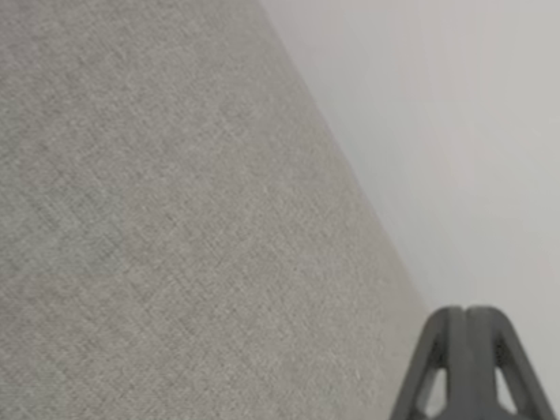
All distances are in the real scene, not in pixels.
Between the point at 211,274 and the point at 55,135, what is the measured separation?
70mm

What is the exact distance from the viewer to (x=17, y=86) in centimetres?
23.0

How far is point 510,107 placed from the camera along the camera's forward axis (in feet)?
1.823

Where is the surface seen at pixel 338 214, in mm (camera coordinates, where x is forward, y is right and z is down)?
(356, 31, 2)

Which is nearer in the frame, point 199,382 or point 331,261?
point 199,382

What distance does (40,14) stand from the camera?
0.817 ft

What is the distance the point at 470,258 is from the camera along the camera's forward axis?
65.1 cm

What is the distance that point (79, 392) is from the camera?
0.206 metres

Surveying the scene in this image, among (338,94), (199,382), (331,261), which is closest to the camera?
(199,382)

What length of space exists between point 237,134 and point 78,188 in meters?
0.094

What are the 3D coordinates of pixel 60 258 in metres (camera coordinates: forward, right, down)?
(0.217, -0.061, 0.014)

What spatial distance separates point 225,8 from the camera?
353mm

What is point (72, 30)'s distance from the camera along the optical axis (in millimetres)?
258

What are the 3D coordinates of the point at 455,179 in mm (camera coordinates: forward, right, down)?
(611, 162, -30)

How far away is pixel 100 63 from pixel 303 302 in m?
0.121

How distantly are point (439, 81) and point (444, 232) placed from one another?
0.157m

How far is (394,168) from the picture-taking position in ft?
2.050

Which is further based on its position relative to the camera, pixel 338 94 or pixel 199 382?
pixel 338 94

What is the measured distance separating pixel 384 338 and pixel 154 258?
0.461ft

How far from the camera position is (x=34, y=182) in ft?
0.726

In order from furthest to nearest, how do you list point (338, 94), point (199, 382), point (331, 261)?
point (338, 94) → point (331, 261) → point (199, 382)

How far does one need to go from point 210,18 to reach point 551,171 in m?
0.366
